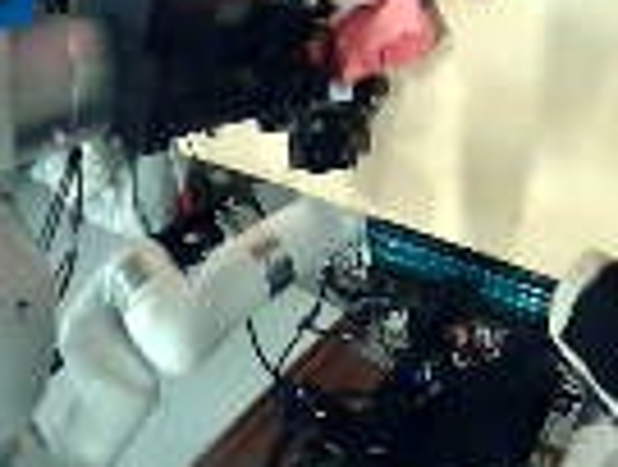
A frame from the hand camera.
<question>Determine whether the spot at 313,167 is positioned at a distance of less than 21 inches from the camera.</question>
<answer>Yes.</answer>
<question>Compute the depth of the spot at 203,450 in camera coordinates. Use inches. Round it. Reply in plain English.</question>
<answer>Its depth is about 60 inches.</answer>
<question>Find which of the spot at 162,313 and the spot at 542,148 lies farther from the camera. Reply in plain English.</question>
<answer>Probably the spot at 162,313.</answer>
<question>Camera distance of the spot at 244,441 in inches? Round it. Reply in plain English.</question>
<answer>61 inches.</answer>
<question>Give me the range from the camera to the spot at 583,29. Use inches. Round it. Reply in plain English.</question>
<answer>7 inches from the camera.</answer>
<question>Distance of the spot at 455,203 from camera < 7 inches?</question>
<answer>No.</answer>
<question>What is the direct line distance between the spot at 162,313 and the spot at 542,148 in inches? Round it. Reply in plain English.</question>
<answer>My estimate is 16 inches.</answer>
